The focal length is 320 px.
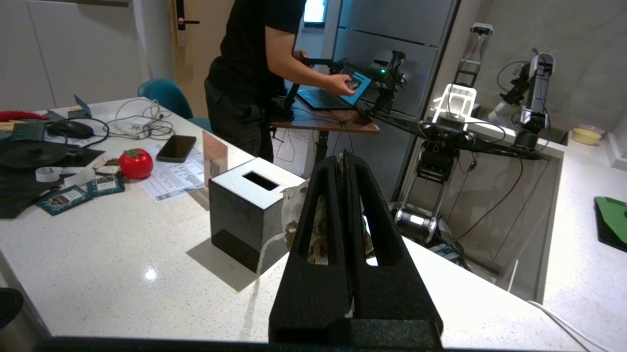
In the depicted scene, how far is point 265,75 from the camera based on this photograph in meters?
1.306

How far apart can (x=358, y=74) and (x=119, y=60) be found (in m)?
1.595

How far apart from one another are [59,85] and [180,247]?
74.84 inches

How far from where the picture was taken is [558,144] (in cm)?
140.5

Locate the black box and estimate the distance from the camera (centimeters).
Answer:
(247, 217), 54.4 centimeters

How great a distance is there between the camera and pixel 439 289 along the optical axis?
614 mm

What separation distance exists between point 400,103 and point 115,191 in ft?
4.710

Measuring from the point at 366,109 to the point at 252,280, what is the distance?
122.5cm

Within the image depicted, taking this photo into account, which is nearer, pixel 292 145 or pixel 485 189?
pixel 485 189

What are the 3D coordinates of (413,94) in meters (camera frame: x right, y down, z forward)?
(0.535, -0.444, 1.669)

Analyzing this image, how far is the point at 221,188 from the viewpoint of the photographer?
55.6 centimetres

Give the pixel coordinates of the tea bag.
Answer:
[294,215]

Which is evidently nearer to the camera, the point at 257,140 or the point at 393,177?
the point at 257,140

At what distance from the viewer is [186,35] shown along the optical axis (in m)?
2.364

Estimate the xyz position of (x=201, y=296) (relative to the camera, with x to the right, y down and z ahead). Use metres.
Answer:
(-0.192, 0.203, 0.534)

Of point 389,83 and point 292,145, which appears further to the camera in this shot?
point 292,145

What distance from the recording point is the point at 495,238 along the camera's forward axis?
5.349 ft

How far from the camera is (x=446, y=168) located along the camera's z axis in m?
1.369

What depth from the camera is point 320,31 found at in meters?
3.697
